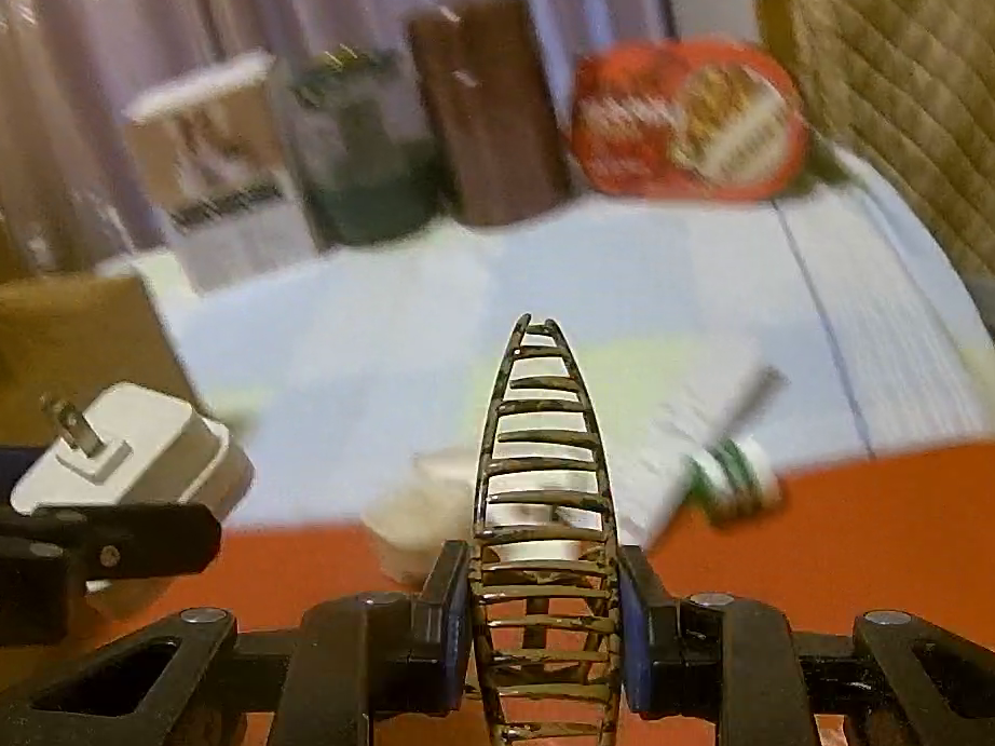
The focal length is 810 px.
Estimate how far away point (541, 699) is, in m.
0.112
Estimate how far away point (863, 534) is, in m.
0.335
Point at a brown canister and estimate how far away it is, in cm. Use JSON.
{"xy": [480, 64], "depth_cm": 61.4}
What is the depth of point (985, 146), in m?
0.647
